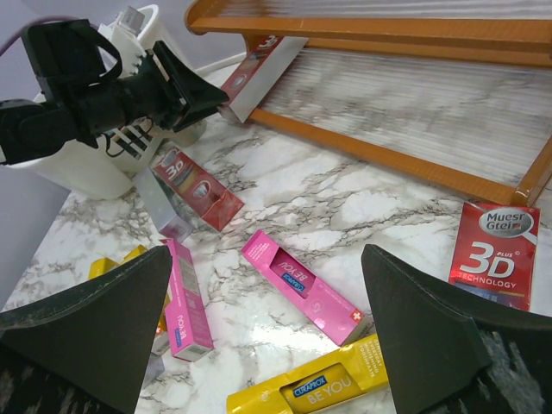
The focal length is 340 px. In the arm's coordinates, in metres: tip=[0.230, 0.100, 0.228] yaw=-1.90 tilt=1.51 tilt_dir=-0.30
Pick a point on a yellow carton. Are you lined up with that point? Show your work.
Yellow carton: pixel (351, 371)
Spot straight below the gripper: (385, 356)
Error right in the picture ≈ -0.022 m
Error up in the picture ≈ -0.016 m
Picture right, in the arm's axes = (cos(yaw), sin(yaw)) = (cos(-1.90), sin(-1.90)) = (-0.323, -0.946)
Picture up, in the arm's axes = (-sin(yaw), cos(yaw)) = (0.946, -0.323)
Move = error right * picture right + error up * picture up = -0.022 * (-0.323, -0.946) + (-0.016) * (0.946, -0.323) = (-0.008, 0.026) m
Goal = tip + move = (0.230, 0.100) + (-0.008, 0.026) = (0.222, 0.126) m
Length of the move = sqrt((-0.008)^2 + 0.026^2) = 0.027 m
Lined up (within 0.02 m)? 0.027 >= 0.02, so no
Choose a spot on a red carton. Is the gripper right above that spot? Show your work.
Red carton: pixel (493, 259)
Spot straight below the gripper: (385, 356)
Error right in the picture ≈ 0.107 m
Error up in the picture ≈ 0.051 m
Picture right, in the arm's axes = (cos(yaw), sin(yaw)) = (cos(-1.90), sin(-1.90)) = (-0.323, -0.946)
Picture up, in the arm's axes = (-sin(yaw), cos(yaw)) = (0.946, -0.323)
Move = error right * picture right + error up * picture up = 0.107 * (-0.323, -0.946) + 0.051 * (0.946, -0.323) = (0.014, -0.118) m
Goal = tip + move = (0.230, 0.100) + (0.014, -0.118) = (0.244, -0.018) m
Length of the move = sqrt(0.014^2 + (-0.118)^2) = 0.119 m
Lined up (within 0.02 m)? 0.119 >= 0.02, so no
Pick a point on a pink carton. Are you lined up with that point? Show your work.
Pink carton: pixel (324, 306)
Spot straight below the gripper: (385, 356)
Error right in the picture ≈ -0.040 m
Error up in the picture ≈ 0.042 m
Picture right, in the arm's axes = (cos(yaw), sin(yaw)) = (cos(-1.90), sin(-1.90)) = (-0.323, -0.946)
Picture up, in the arm's axes = (-sin(yaw), cos(yaw)) = (0.946, -0.323)
Move = error right * picture right + error up * picture up = -0.040 * (-0.323, -0.946) + 0.042 * (0.946, -0.323) = (0.053, 0.024) m
Goal = tip + move = (0.230, 0.100) + (0.053, 0.024) = (0.283, 0.124) m
Length of the move = sqrt(0.053^2 + 0.024^2) = 0.058 m
Lined up (within 0.02 m)? 0.058 >= 0.02, so no
